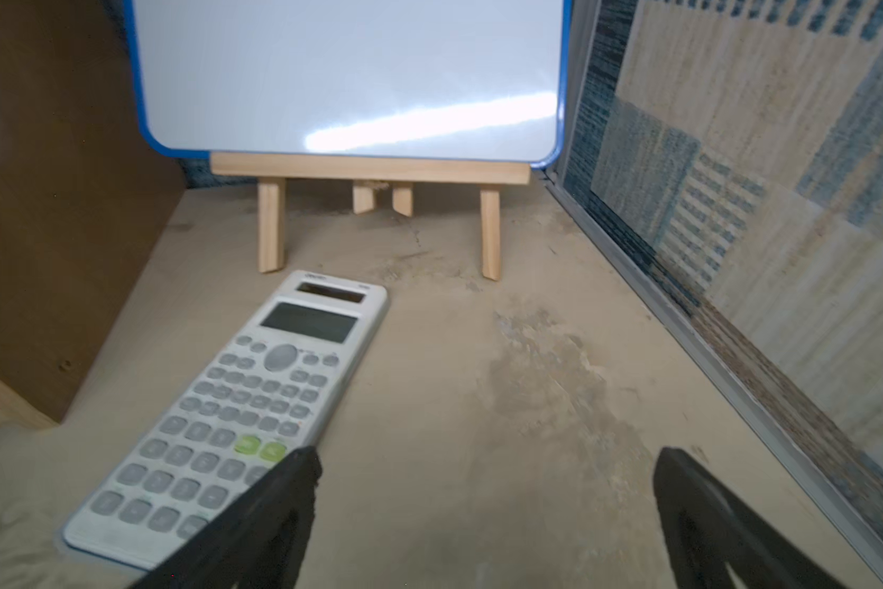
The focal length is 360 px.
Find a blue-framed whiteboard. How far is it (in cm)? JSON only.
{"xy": [347, 54], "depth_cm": 24.7}
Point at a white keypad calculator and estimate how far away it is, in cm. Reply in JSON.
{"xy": [232, 410], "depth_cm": 19.2}
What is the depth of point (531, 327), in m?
0.273
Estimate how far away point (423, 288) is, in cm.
29.4
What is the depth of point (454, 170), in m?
0.261
